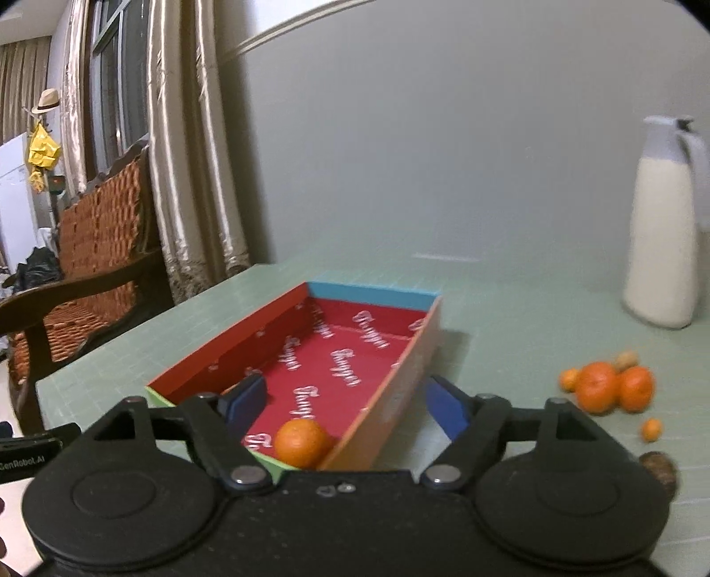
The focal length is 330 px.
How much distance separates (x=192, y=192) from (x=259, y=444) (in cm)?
64.6

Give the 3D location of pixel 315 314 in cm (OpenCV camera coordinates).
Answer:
(-4.0, 1.7, 42.4)

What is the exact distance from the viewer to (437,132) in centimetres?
49.0

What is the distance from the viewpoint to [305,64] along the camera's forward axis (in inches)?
21.81

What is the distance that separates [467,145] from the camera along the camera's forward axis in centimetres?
47.4

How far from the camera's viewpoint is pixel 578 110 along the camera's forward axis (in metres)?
0.349

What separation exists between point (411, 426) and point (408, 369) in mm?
47

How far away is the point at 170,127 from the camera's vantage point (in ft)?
1.976

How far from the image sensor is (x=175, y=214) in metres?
0.679

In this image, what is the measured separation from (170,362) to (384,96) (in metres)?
0.548

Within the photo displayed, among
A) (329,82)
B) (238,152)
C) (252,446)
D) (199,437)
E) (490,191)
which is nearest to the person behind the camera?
(199,437)

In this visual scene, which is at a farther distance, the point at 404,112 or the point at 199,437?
the point at 404,112

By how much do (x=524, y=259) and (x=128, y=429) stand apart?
0.562 meters

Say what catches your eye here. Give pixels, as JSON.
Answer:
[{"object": "white jug", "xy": [664, 231]}]

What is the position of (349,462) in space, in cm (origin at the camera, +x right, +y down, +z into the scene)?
(0.2, 9.6, 18.0)

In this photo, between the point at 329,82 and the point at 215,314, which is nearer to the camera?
the point at 215,314

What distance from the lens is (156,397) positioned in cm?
21.6

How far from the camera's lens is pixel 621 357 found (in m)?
0.238
